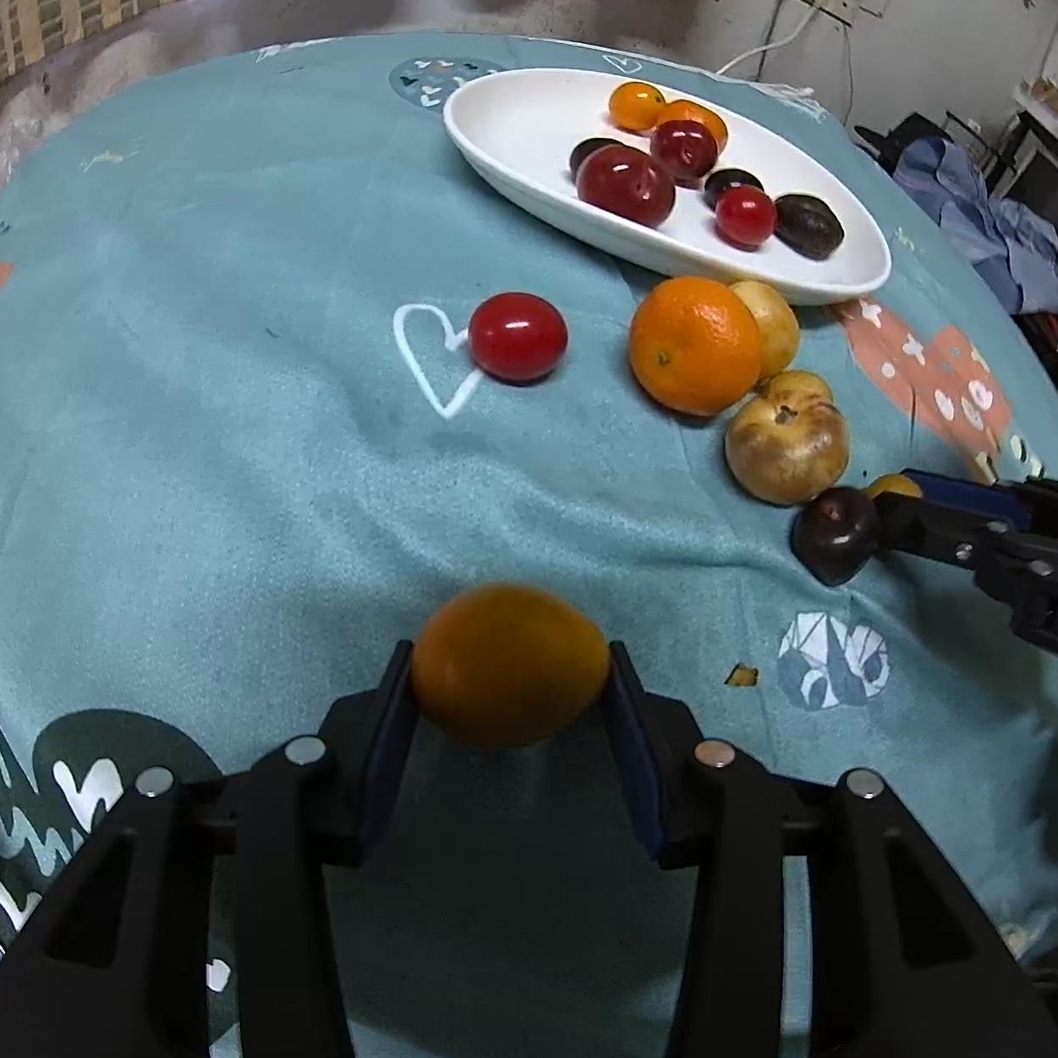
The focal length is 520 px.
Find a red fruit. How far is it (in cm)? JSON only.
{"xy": [519, 334], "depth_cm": 14.9}
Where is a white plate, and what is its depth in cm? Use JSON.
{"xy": [519, 123], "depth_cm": 24.0}
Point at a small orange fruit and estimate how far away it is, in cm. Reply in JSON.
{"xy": [637, 101], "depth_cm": 24.4}
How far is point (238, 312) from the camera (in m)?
0.163
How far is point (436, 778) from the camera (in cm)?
11.2
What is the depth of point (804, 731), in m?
0.127
